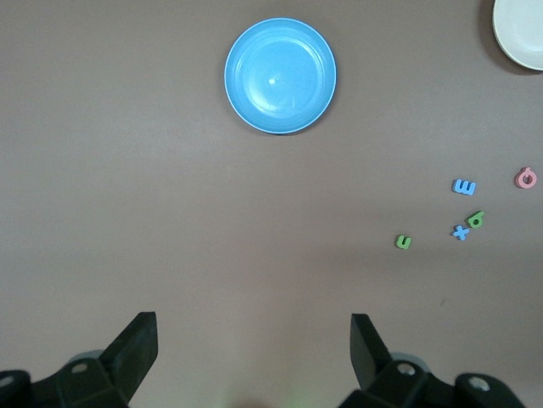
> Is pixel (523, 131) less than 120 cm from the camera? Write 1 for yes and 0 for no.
1
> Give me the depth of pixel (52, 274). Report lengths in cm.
From where the picture was taken, pixel (52, 274) is about 67.1 cm away.
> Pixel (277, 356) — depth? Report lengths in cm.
Measured from the camera, pixel (277, 356) is 67.8 cm away.
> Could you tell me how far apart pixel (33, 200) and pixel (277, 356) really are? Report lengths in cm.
As the crow flies, pixel (33, 200) to pixel (277, 356) is 58.7 cm.
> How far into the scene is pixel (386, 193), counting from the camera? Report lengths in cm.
From where the picture was taken, pixel (386, 193) is about 62.8 cm away.
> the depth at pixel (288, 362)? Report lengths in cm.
Pixel (288, 362) has a depth from the camera of 67.9 cm.
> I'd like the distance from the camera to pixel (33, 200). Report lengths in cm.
The distance between the lens and pixel (33, 200) is 65.3 cm.
